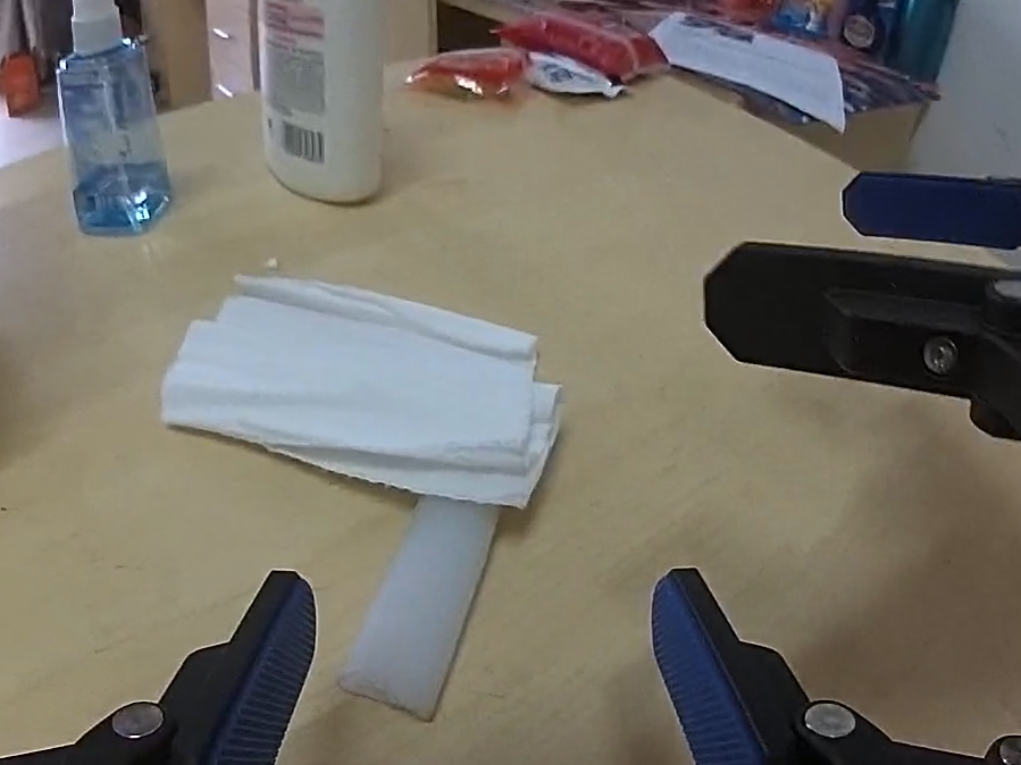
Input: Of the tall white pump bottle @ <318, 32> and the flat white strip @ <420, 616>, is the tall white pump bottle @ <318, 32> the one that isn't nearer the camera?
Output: yes
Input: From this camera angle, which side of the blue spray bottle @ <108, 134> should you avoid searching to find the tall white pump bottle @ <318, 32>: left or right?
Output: left
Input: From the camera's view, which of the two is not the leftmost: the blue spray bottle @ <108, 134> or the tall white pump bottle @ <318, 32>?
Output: the tall white pump bottle
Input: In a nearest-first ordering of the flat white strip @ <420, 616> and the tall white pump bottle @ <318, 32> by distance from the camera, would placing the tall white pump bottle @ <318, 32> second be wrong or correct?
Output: correct
